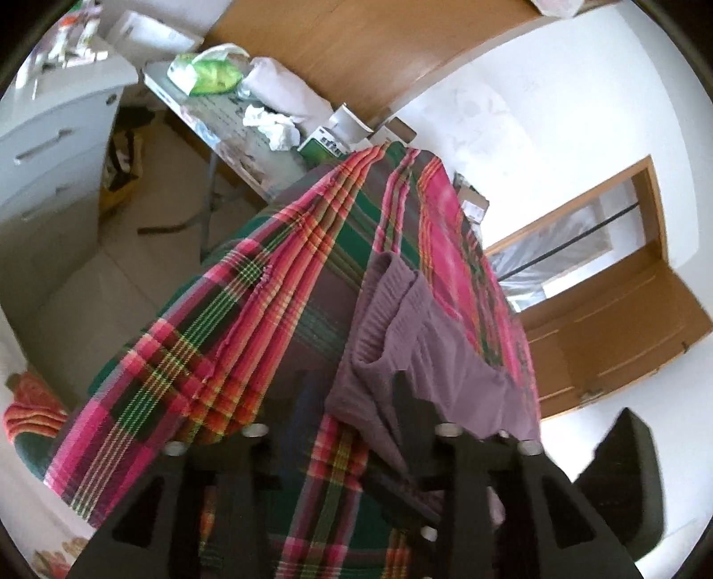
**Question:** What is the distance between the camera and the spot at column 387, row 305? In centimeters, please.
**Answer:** 18.6 centimetres

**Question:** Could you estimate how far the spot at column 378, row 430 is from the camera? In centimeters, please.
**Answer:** 13.9 centimetres

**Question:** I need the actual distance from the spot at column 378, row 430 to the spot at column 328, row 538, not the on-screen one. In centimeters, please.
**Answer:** 6.8 centimetres

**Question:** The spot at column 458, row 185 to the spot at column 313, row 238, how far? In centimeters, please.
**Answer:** 135.0 centimetres

